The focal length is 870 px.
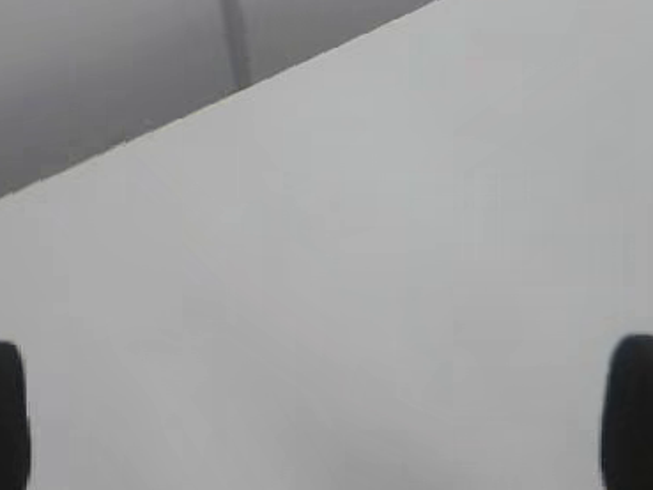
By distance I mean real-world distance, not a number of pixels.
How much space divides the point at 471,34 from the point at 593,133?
118mm

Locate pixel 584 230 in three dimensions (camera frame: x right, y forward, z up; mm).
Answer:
(135, 463, 8)

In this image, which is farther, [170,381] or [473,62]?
[473,62]

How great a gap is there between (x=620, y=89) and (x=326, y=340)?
267 mm

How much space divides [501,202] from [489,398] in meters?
0.123

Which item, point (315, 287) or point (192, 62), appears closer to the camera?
point (315, 287)

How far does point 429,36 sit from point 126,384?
0.318m

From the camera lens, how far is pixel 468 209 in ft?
1.550

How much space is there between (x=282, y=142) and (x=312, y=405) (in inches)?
6.94

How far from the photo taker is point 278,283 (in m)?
0.437

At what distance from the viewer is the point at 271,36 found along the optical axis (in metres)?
0.626

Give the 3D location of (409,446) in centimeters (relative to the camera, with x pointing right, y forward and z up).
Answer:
(3.4, 37.9, -8.3)

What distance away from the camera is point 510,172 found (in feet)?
1.614

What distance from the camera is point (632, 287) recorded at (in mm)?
438

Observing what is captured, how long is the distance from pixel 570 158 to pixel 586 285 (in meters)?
0.094

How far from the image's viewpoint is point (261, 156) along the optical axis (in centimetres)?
50.1

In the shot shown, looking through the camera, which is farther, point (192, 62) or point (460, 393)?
point (192, 62)

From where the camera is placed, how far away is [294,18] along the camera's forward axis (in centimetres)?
62.7

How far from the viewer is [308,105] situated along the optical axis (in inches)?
20.99

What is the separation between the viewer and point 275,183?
48.6 centimetres

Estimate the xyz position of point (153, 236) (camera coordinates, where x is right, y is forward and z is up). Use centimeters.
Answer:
(-9.2, 46.0, 0.5)
